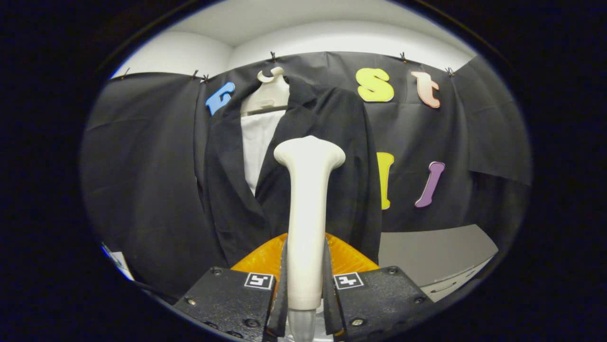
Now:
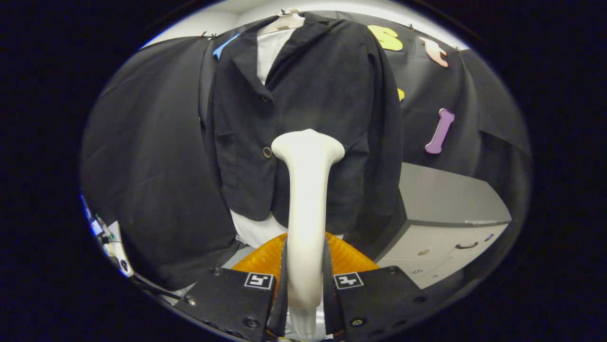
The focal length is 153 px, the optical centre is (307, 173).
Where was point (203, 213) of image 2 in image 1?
[203, 264]
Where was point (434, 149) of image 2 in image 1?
[423, 203]
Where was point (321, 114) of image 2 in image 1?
hidden
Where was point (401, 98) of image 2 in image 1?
[390, 163]
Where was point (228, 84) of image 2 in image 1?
[219, 183]
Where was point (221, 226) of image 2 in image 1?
hidden
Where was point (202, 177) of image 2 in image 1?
[201, 233]
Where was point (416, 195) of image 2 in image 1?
hidden
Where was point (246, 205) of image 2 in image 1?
hidden
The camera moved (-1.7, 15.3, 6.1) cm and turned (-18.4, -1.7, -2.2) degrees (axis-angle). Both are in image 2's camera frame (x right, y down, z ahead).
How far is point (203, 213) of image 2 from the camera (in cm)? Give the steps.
Same point in image 1: (203, 264)
Lens distortion: too large to triangulate
Depth ≈ 92.5 cm
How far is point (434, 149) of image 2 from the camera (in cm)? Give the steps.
Same point in image 1: (423, 203)
Lens distortion: too large to triangulate
Depth ≈ 57.9 cm
